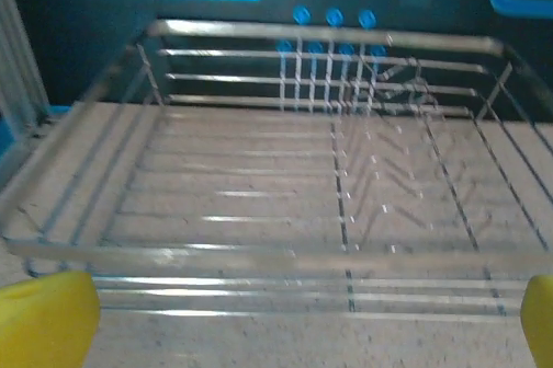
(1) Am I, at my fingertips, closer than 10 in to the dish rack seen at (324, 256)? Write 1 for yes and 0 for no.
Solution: 1
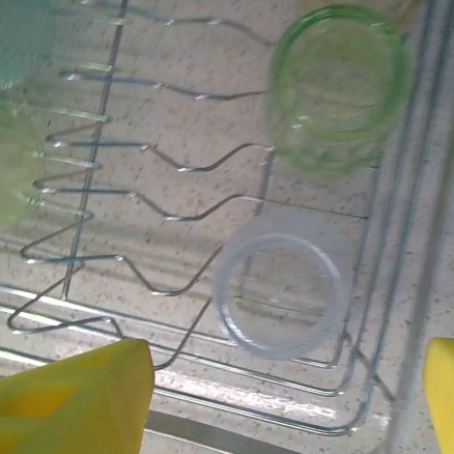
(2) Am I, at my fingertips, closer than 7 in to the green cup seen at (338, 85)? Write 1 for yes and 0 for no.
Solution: 1
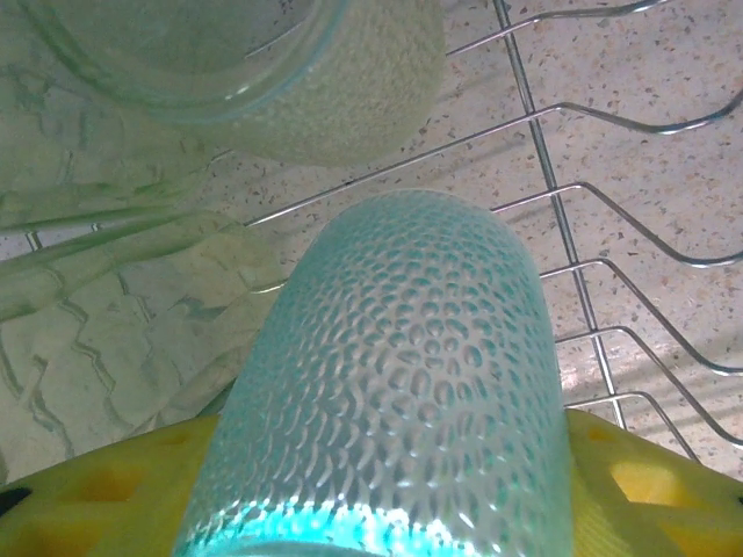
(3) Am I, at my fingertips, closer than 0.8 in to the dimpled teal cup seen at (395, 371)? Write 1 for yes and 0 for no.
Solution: 0
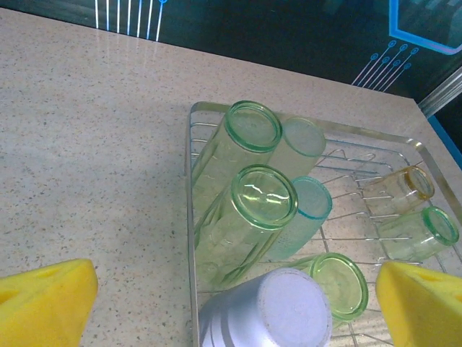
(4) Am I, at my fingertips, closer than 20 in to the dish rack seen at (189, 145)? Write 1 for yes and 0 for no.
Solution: 1
